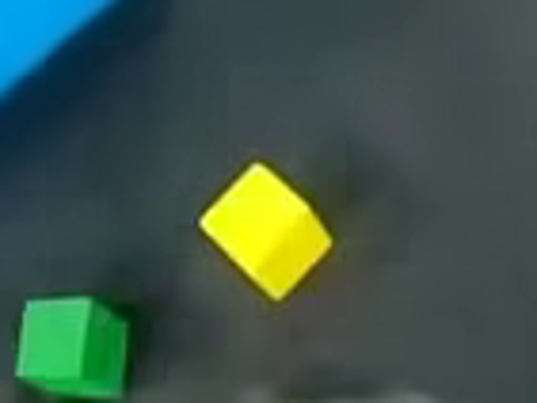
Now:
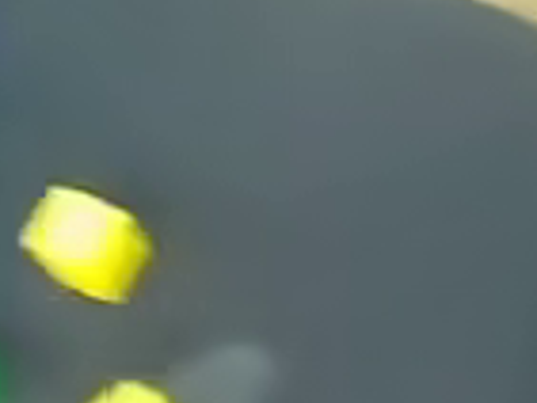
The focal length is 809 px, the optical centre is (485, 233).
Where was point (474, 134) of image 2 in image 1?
out of view
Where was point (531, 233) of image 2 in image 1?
out of view
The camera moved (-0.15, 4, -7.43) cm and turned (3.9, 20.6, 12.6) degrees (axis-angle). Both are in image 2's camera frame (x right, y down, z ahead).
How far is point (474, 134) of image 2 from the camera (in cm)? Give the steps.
Same point in image 1: out of view, so can't triangulate
Depth ≈ 37.5 cm
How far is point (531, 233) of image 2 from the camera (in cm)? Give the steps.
Same point in image 1: out of view, so can't triangulate
Depth ≈ 35.2 cm
